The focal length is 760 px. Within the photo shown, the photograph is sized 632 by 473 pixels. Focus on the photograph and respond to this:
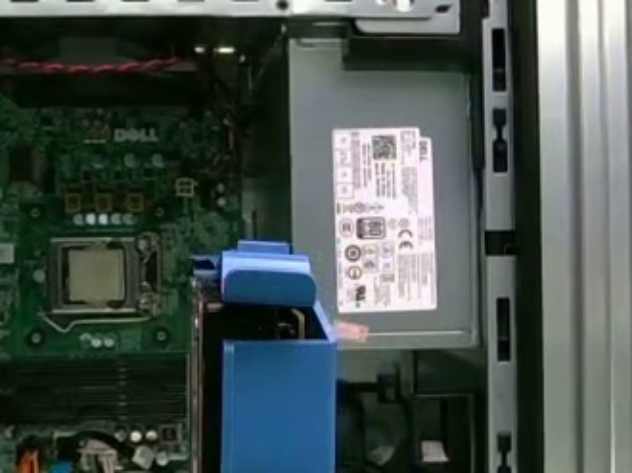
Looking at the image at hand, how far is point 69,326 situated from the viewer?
43.4 cm

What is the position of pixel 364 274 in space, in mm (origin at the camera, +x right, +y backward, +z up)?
(20, -326, -16)

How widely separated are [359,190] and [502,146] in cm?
6.1

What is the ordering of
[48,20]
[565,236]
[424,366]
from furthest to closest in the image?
[565,236]
[424,366]
[48,20]

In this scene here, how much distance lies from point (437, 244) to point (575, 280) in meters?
0.218

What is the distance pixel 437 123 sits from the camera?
33.1 cm

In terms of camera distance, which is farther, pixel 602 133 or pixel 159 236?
pixel 602 133

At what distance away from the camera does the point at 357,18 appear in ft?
1.021

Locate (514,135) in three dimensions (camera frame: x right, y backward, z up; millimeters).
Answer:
(81, -326, 42)

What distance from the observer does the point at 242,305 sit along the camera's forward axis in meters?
0.137

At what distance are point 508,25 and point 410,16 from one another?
0.043 m

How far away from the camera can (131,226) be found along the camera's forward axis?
0.441m

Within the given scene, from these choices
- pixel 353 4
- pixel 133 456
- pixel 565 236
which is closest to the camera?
pixel 353 4

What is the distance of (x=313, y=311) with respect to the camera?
0.465ft

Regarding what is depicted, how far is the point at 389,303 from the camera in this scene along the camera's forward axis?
328 mm

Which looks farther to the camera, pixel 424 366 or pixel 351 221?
pixel 424 366

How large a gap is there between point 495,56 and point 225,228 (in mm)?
194

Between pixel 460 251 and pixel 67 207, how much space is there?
228 mm

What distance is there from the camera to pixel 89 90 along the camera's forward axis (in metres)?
0.347

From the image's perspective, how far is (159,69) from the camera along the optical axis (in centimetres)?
31.1

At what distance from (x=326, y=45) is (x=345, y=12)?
18 millimetres

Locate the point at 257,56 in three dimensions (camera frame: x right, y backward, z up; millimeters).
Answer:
(-31, -397, 95)

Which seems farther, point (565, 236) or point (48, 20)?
point (565, 236)
